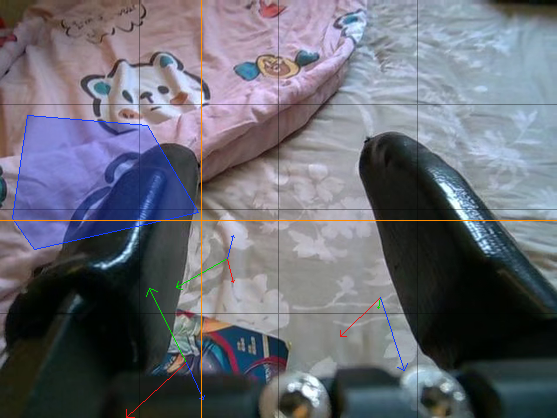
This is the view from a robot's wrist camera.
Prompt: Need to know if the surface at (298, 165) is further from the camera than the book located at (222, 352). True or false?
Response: true

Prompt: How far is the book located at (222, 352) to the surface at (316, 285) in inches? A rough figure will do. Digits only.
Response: 5

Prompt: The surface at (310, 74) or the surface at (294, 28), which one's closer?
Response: surface at (310, 74)

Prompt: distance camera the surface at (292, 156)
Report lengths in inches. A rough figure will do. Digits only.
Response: 21

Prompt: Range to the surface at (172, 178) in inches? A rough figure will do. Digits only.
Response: 3

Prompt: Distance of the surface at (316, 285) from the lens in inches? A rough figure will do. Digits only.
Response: 16

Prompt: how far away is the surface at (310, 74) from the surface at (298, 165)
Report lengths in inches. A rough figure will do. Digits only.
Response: 6

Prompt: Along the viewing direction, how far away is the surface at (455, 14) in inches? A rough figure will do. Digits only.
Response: 32

